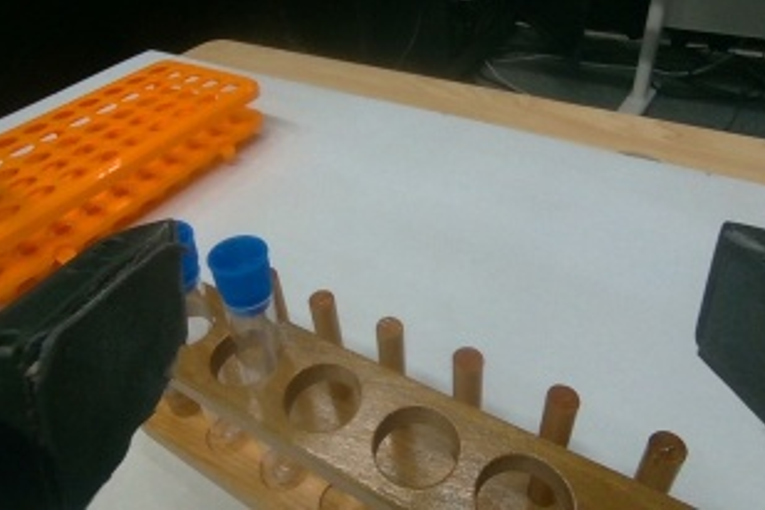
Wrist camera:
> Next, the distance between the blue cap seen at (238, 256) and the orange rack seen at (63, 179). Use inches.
10.0 inches
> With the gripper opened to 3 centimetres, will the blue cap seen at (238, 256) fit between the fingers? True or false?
true
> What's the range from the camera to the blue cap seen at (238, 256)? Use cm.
14.7 centimetres
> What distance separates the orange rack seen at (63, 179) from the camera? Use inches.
13.4 inches
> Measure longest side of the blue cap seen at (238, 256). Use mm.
21 millimetres
